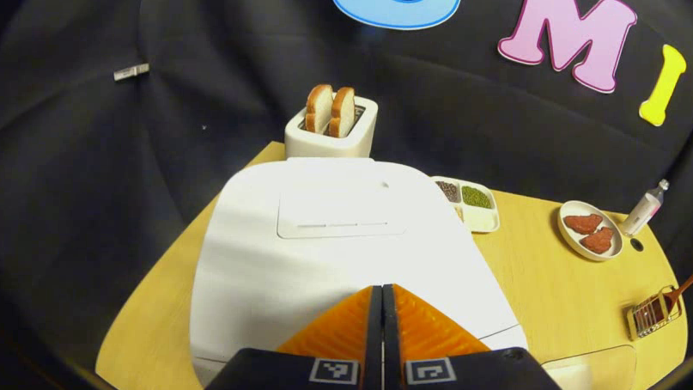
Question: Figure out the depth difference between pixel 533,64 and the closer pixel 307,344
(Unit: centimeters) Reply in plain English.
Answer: Pixel 533,64 is farther from the camera than pixel 307,344 by 32.9 centimeters.

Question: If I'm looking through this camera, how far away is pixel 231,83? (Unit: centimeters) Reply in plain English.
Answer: As far as I can tell, pixel 231,83 is 60.9 centimeters from the camera.

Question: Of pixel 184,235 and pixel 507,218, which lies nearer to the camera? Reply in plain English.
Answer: Of pixel 184,235 and pixel 507,218, the lower depth value goes to pixel 184,235.

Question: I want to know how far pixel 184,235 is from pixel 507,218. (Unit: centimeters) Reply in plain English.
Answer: The distance separating pixel 184,235 and pixel 507,218 is roughly 62.6 centimeters.

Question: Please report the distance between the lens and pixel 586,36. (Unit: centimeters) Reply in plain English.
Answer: The z-distance from the camera to pixel 586,36 is 32.1 centimeters.

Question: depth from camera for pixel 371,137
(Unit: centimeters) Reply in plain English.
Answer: The estimated depth of pixel 371,137 from the camera is 55.0 centimeters.

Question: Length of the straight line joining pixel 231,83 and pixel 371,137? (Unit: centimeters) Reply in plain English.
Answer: Pixel 231,83 and pixel 371,137 sit about 40.1 centimeters from each other.

